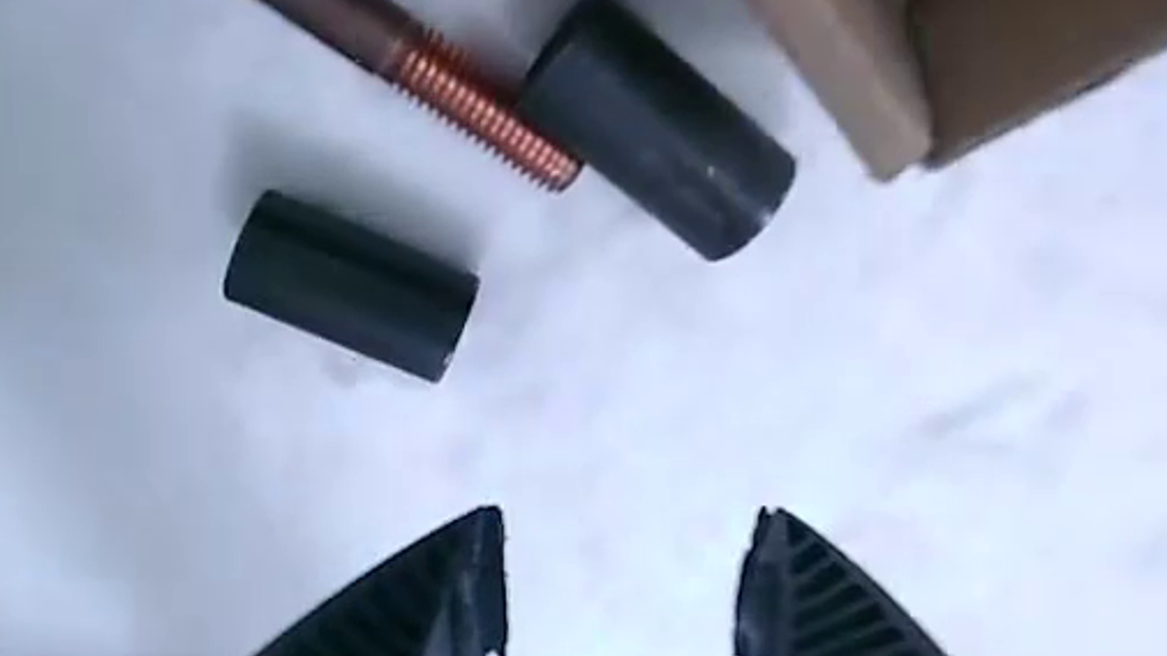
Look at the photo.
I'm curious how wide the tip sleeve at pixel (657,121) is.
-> 1.7 centimeters.
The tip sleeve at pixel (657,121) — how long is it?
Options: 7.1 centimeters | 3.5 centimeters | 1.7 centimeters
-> 3.5 centimeters
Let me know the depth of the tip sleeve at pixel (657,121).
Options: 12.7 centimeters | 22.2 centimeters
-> 12.7 centimeters
